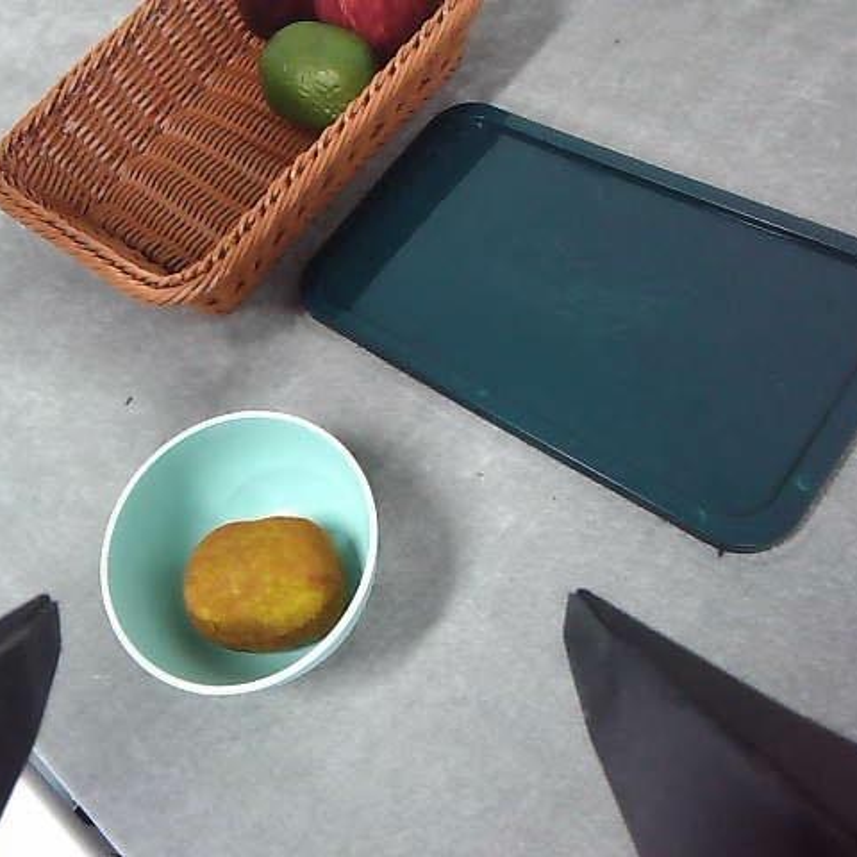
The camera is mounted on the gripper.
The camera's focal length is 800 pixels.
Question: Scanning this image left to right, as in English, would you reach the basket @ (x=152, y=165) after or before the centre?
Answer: before

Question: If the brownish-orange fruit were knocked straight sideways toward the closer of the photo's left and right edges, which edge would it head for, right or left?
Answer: left

